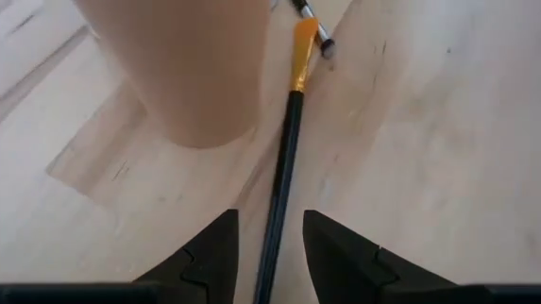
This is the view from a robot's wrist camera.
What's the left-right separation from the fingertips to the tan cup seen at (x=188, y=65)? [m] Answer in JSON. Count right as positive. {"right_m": -0.028}
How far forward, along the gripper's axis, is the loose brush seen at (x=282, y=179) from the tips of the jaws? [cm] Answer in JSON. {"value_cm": 3.5}
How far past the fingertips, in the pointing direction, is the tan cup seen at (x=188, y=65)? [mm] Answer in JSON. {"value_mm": 7}
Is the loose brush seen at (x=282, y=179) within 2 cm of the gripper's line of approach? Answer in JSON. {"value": true}
